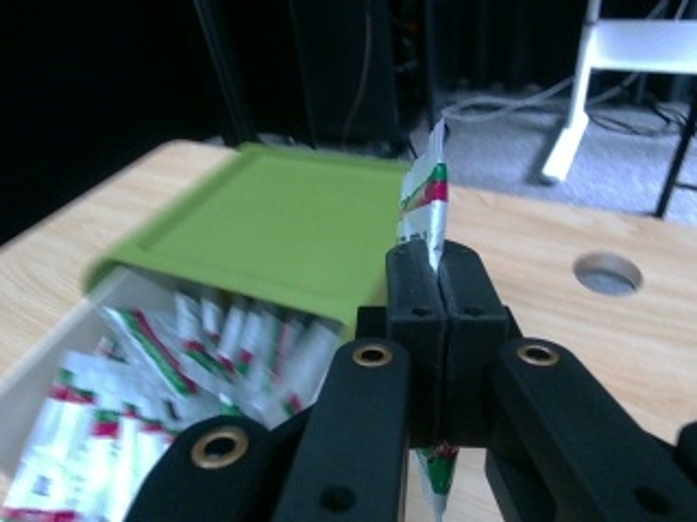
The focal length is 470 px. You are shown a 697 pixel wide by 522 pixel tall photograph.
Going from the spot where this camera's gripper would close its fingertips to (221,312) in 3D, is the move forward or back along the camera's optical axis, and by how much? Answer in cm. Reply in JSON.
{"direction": "forward", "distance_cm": 14.0}

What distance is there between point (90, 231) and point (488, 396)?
51.9 cm

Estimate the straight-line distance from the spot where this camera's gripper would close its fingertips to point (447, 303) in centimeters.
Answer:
2.7

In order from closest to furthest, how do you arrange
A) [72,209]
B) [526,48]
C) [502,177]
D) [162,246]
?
[162,246], [72,209], [502,177], [526,48]

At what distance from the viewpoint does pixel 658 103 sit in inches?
67.74

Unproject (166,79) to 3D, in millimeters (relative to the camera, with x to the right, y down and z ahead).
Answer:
(-466, -469, 1246)

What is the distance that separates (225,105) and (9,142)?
57.6 centimetres

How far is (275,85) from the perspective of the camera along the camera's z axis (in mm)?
1504

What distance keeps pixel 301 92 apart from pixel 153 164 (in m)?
0.96

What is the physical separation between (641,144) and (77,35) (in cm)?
162.7

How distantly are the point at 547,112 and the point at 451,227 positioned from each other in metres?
1.61

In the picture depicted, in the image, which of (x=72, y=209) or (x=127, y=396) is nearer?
(x=127, y=396)

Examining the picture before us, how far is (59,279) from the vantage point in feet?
1.47

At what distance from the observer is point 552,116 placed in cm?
175.3

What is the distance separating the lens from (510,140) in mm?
1655

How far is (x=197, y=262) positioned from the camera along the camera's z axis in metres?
0.23

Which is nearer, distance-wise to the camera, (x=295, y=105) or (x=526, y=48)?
(x=295, y=105)

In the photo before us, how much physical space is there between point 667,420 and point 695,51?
5.389 feet

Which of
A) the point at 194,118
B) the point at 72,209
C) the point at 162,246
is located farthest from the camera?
the point at 194,118

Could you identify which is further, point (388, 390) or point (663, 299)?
point (663, 299)

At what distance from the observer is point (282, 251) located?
0.745 feet

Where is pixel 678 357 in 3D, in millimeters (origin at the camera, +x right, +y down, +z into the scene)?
(213, 63, 289)

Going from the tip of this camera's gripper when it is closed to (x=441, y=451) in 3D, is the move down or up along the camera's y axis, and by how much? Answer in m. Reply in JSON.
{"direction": "down", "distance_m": 0.027}

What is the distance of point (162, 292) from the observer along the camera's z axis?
26.8 cm

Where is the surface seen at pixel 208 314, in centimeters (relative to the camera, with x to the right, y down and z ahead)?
(-7.1, 2.7, 24.7)

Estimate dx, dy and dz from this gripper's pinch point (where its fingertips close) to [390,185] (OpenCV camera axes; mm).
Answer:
(7, -50, 147)

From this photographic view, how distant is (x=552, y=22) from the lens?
166.9cm
